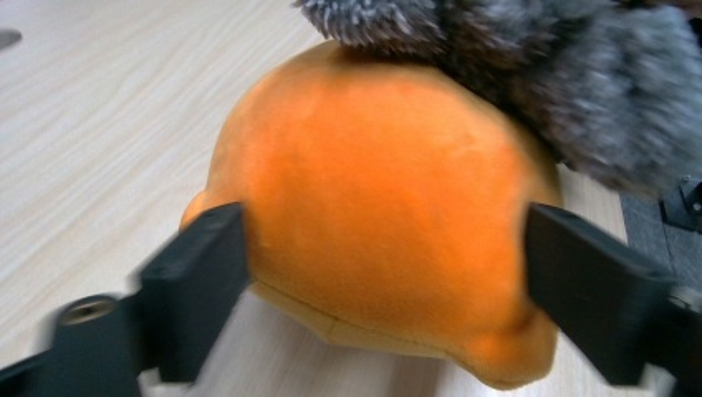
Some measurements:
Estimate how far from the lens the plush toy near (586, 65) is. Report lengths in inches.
3.5 in
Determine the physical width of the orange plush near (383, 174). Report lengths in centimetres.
8.2 cm
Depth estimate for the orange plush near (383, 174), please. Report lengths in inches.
3.1 in
